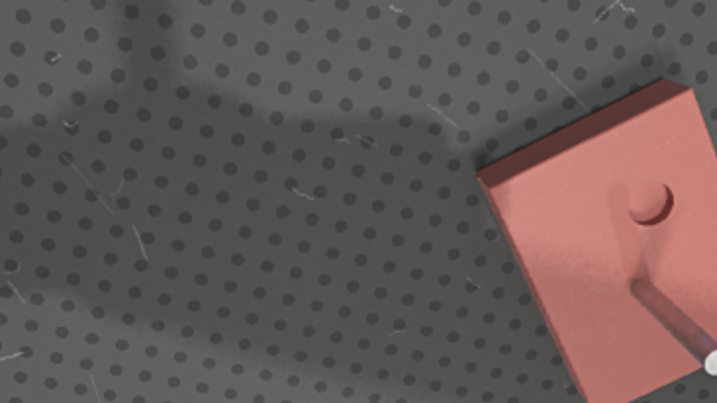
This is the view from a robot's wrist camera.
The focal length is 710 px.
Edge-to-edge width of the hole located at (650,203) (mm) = 15
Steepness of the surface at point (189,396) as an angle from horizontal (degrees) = 0
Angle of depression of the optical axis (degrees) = 70
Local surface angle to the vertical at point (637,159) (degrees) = 90
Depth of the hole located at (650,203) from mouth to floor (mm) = 4
